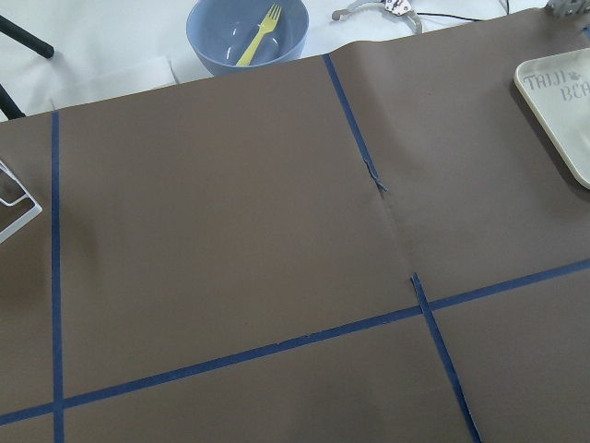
* **closer: point column 91, row 95 or point column 455, row 155:** point column 455, row 155
* **point column 290, row 230 → point column 109, row 412 length:** 27.4cm
* **true distance point column 455, row 155 to point column 106, row 301:** 46.5cm
